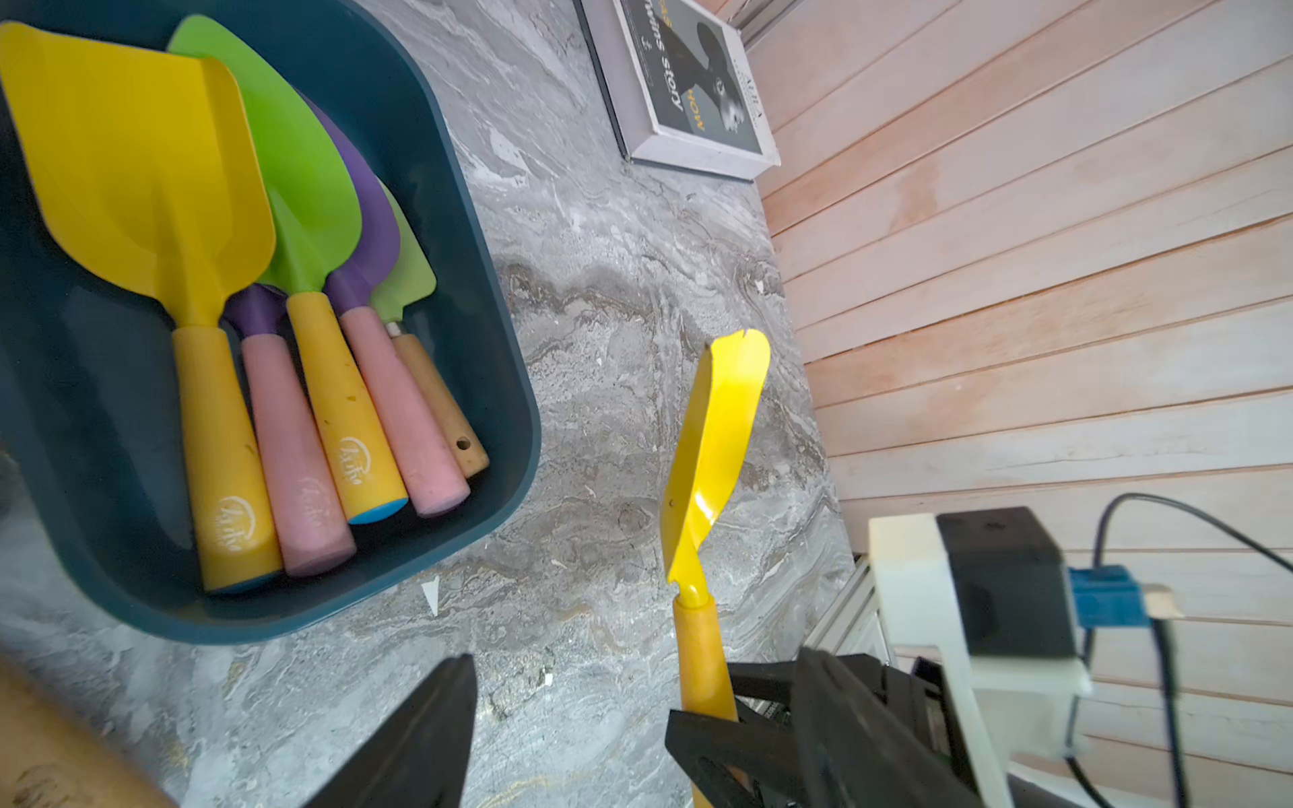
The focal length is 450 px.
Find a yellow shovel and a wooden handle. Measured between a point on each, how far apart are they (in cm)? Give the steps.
Yellow shovel: at (724, 388), depth ≈ 14.5 cm
Wooden handle: at (469, 452), depth ≈ 23.5 cm
Offset in the image plane ≈ 11.8 cm
Depth offset = 23.5 − 14.5 = 9.0 cm
Straight-line distance = √(offset in the image plane² + depth offset²) = √(11.8² + 9.0²) = 14.8 cm
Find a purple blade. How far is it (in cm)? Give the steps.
Location: (253, 310)
Edge pixels: (251, 285), (260, 333)
Size in the image = √((260 − 251)² + (333 − 285)²) = 49 px
Real size ≈ 2.2 cm
Distance from the camera = focal length × real size / size in the image = 450 × 2.2 / 49 = 20.2 cm
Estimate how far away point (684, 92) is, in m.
0.45
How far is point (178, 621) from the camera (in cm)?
13.6
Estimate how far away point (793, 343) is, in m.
0.61
